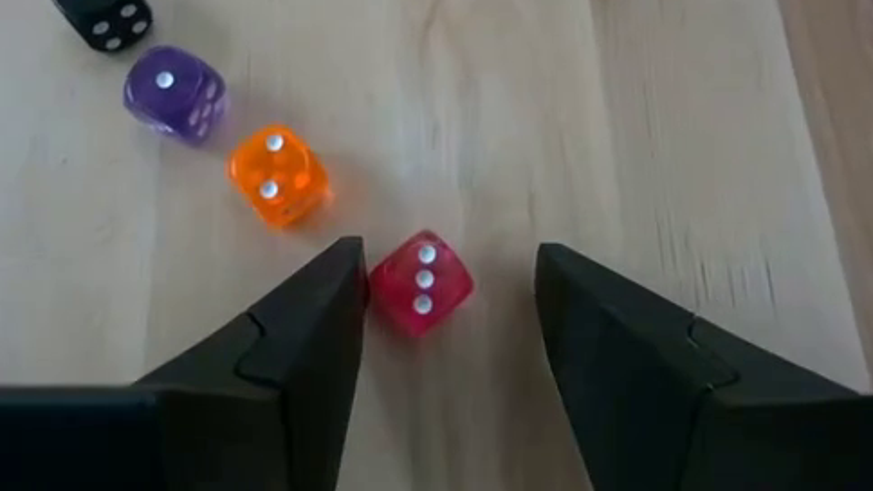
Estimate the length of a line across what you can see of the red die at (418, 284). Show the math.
Real span ≈ 1.3 cm
Opposite edges: (389, 314), (451, 252)
Span in the image = √((451 − 389)² + (314 − 252)²) = 88 px
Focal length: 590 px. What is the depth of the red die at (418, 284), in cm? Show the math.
Depth = focal length × real span ÷ span in the image = 590 × 1.3 ÷ 88 = 8.7 cm
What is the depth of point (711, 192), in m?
0.102
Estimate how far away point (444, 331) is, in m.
0.095
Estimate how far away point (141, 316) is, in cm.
9.2
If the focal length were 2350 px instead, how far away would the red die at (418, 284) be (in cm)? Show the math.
Depth = focal length × real span ÷ span in the image = 2350 × 1.3 ÷ 88 = 34.7 cm
